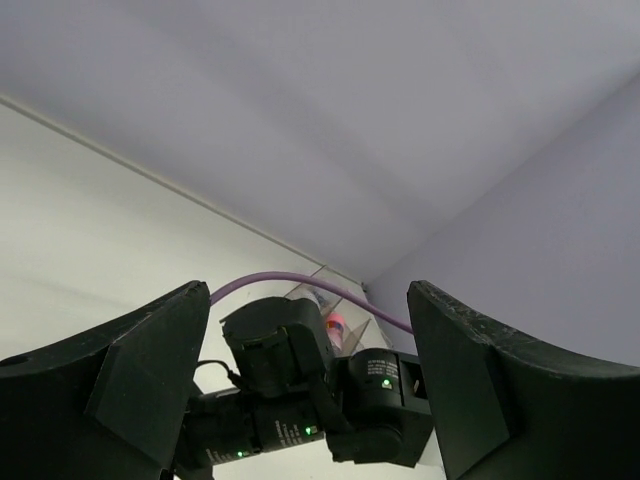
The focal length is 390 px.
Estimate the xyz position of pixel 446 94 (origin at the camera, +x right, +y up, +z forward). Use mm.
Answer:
(252, 308, 793)

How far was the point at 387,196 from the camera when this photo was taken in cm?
95.4

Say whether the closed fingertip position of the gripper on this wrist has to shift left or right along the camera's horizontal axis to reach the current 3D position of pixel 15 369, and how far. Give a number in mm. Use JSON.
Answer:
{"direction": "left", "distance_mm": 47}

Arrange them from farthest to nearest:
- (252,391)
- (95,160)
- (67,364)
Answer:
(95,160)
(252,391)
(67,364)

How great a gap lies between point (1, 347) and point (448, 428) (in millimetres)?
419

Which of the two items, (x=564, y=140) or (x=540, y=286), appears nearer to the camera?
(x=540, y=286)

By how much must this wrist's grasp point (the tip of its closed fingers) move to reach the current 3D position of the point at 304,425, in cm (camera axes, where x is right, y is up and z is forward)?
(-0.8, -11.4, 13.3)

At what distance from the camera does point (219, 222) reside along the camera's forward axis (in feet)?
2.562

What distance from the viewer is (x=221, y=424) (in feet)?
0.955

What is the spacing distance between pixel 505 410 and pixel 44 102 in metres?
0.761

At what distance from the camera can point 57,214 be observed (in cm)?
50.1

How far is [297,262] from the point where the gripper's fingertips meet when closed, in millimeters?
775

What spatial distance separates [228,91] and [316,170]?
0.816ft

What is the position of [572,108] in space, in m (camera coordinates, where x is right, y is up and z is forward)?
(0.587, 0.323, 0.911)

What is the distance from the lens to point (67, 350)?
8.1cm

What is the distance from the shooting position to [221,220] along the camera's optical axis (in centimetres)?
79.0

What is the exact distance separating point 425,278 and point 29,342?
89.6 cm

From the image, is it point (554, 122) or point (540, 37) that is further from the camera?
point (554, 122)

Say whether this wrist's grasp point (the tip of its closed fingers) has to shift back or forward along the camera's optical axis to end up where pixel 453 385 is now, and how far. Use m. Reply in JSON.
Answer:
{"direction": "back", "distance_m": 0.051}

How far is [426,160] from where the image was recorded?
0.906 metres

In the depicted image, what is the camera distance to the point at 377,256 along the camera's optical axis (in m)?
1.111

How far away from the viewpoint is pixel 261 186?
2.743ft

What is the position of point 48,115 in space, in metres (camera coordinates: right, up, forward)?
(-0.441, 0.209, 0.622)

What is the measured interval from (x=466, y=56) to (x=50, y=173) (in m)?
0.734

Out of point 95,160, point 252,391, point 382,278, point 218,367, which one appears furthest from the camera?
point 382,278

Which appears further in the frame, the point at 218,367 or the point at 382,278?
the point at 382,278

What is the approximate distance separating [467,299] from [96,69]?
899mm
